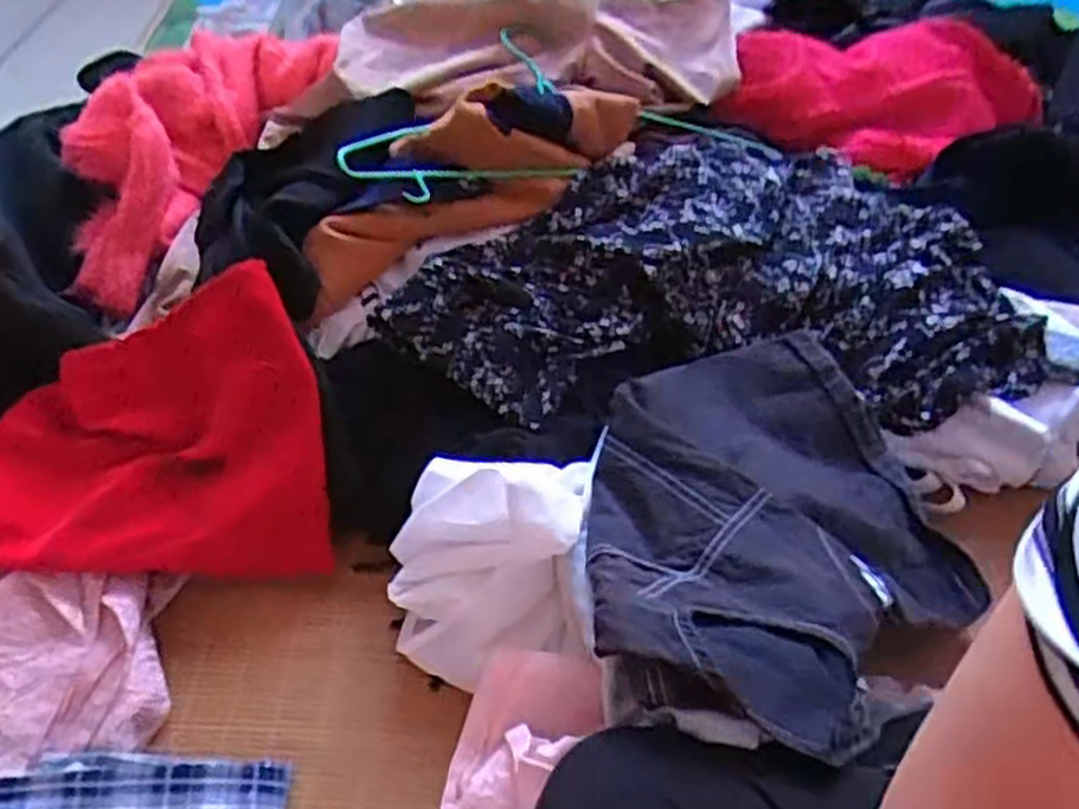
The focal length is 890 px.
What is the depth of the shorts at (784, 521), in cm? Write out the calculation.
Edge pixels: (806, 332), (809, 757)
True span ~ 29.0 cm
Apparent span = sqrt((809 - 806)**2 + (757 - 332)**2) = 425 px
Depth = focal length * true span / apparent span = 890 * 29.0 / 425 = 60.7 cm
